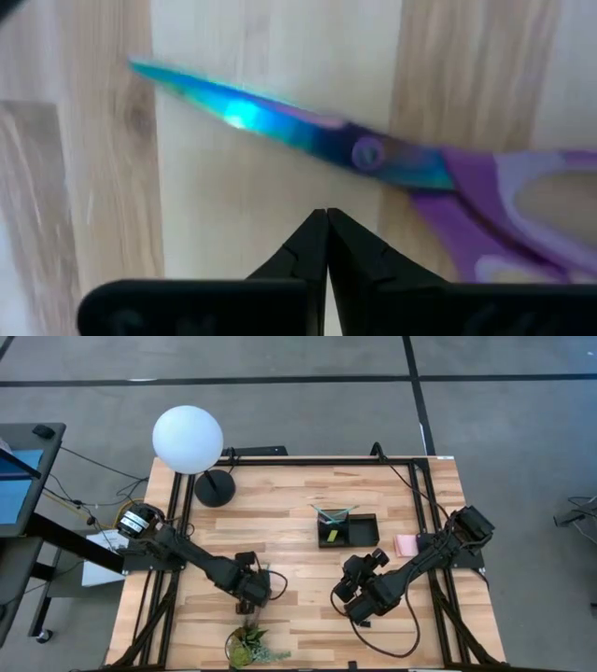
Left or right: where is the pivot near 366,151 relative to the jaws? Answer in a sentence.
I'm going with right.

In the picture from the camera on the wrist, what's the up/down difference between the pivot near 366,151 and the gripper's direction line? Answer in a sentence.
You need 2.7 cm up.

